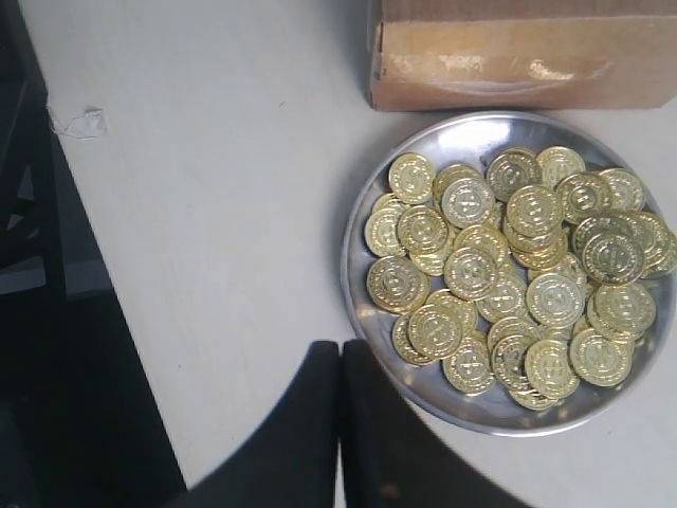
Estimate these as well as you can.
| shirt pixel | Not in the image |
| plate pixel | [471, 137] |
| lens-to-spot at [620, 25] distance (metres) | 0.256 |
